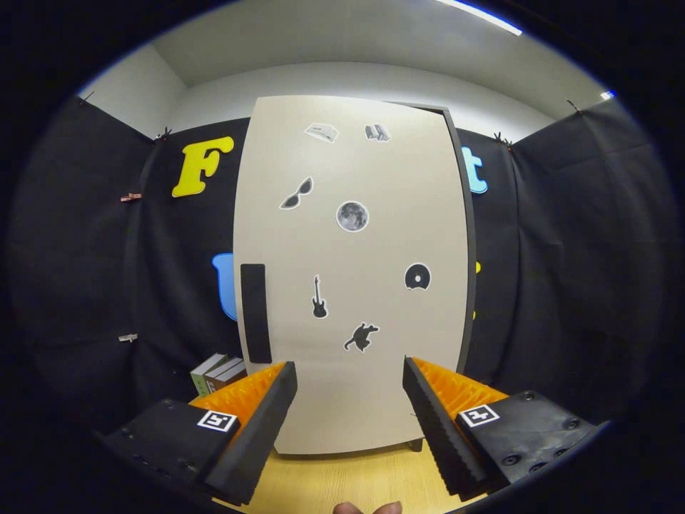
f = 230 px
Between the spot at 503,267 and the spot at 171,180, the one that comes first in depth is the spot at 171,180.
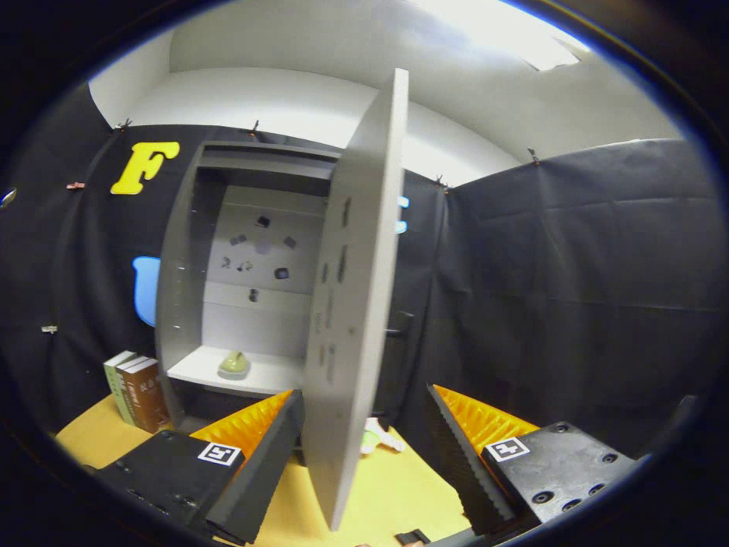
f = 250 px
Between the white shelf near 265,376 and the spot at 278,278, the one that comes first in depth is the white shelf near 265,376.
